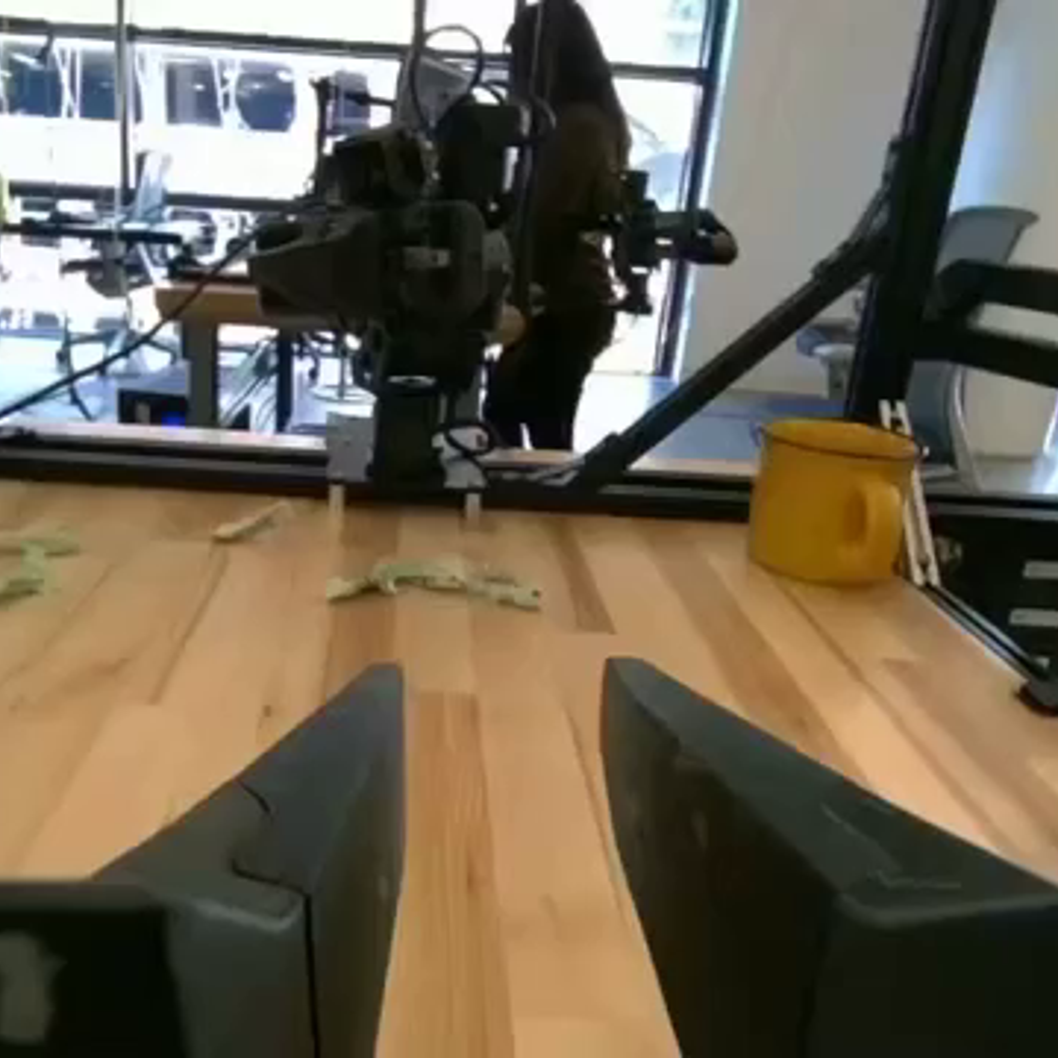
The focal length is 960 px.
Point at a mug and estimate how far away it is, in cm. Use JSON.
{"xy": [836, 465], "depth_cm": 62.8}
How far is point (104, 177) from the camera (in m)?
4.08
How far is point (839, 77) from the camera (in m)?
3.77
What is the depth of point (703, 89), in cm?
393.4
